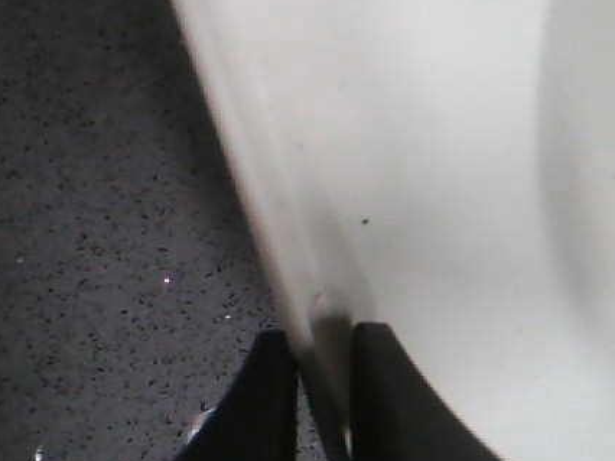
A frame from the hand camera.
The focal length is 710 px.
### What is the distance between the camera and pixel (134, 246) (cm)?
27.0

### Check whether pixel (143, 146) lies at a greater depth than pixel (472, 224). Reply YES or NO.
YES

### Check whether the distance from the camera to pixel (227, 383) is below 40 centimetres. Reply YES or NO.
YES

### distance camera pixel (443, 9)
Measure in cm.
11.4

